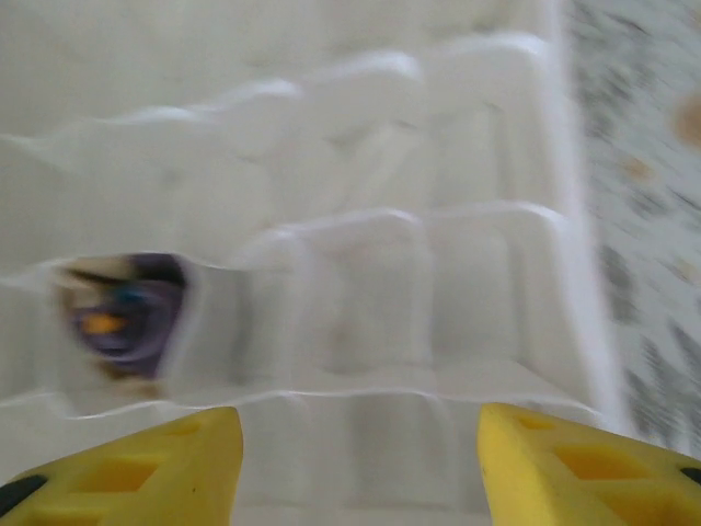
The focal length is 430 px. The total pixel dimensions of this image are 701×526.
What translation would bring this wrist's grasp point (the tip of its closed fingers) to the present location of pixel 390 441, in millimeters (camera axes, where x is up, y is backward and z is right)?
(-74, -170, 21)

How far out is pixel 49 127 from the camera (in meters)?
0.364

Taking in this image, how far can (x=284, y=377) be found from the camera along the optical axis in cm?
28.4

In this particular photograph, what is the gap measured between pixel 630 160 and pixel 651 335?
0.352ft

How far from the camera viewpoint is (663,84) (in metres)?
0.266

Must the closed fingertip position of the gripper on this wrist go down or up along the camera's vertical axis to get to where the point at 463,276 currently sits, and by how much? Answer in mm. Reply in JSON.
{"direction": "up", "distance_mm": 27}

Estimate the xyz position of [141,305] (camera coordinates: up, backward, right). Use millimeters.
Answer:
(-21, -210, -105)

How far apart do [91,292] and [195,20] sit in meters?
0.256

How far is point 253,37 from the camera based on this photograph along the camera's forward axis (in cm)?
33.7

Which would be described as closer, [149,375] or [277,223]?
[149,375]

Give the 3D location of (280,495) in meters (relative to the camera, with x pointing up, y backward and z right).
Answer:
(-0.149, -0.271, -0.046)

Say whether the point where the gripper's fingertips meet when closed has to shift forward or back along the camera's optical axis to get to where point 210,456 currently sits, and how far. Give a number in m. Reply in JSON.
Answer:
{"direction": "back", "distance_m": 0.017}

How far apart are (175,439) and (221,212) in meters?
0.259

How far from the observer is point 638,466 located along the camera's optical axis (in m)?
0.064

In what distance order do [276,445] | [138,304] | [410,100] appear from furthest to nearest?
[410,100]
[276,445]
[138,304]

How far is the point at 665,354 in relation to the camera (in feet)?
0.789

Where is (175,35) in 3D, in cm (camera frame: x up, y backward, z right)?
(18.9, -35.3, -14.9)

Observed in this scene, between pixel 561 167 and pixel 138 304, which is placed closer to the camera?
pixel 138 304

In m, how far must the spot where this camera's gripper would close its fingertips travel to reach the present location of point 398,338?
0.182

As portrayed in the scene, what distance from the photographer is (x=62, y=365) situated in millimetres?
320

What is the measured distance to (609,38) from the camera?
0.278m

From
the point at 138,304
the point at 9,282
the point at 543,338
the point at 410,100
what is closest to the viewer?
the point at 138,304

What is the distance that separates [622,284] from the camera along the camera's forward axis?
251 mm

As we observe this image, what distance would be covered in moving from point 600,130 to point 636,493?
26.8 centimetres

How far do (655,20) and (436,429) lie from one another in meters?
0.296

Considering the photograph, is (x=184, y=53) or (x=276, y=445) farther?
(x=184, y=53)

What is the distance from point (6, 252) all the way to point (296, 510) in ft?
1.023
